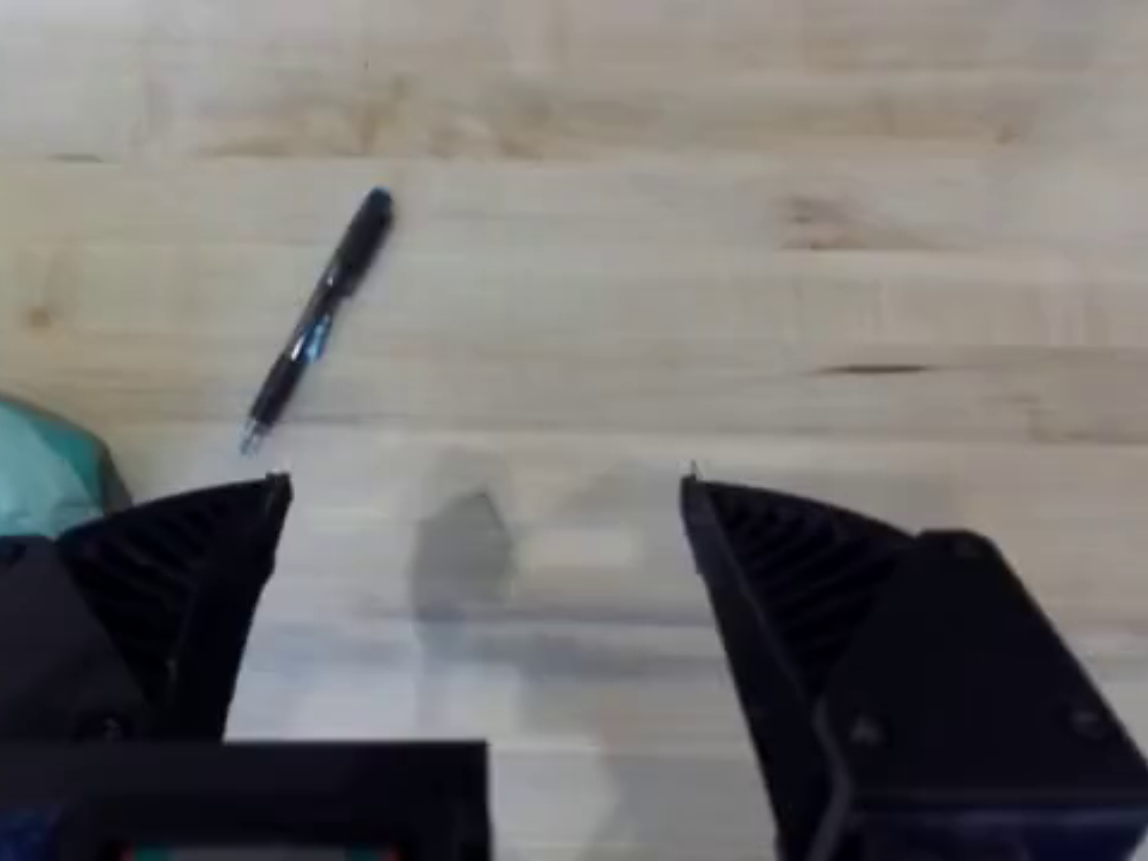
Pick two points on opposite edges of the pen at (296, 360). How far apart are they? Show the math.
Real span: about 14.4 cm
Endpoints: (247, 452), (389, 192)
Span in the image = sqrt((389 - 247)^2 + (452 - 192)^2) = 296 px
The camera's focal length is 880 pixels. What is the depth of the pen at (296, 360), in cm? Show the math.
Depth = focal length * real span / span in the image = 880 * 14.4 / 296 = 42.8 cm
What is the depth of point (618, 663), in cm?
39.9
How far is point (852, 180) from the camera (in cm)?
42.2
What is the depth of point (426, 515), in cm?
41.3
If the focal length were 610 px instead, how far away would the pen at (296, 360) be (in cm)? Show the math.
Depth = focal length * real span / span in the image = 610 * 14.4 / 296 = 29.7 cm
